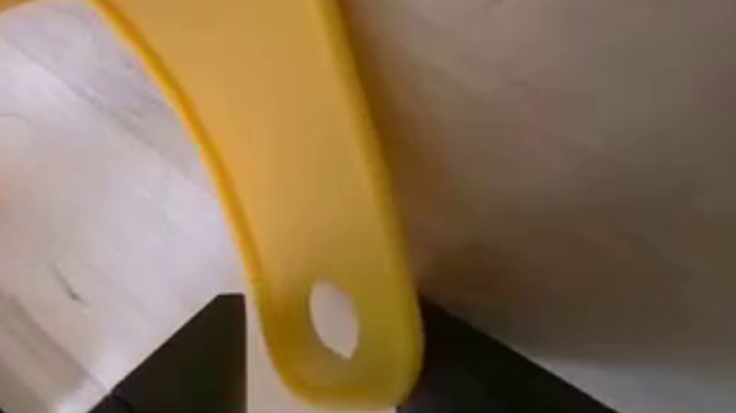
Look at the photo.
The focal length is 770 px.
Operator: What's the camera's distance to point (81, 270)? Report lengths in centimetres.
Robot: 16.8
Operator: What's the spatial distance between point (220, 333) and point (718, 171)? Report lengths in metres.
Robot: 0.052
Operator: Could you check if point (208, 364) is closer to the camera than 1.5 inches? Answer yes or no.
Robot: no
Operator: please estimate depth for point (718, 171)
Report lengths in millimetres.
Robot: 75
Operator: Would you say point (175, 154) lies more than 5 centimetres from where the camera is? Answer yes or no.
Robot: yes
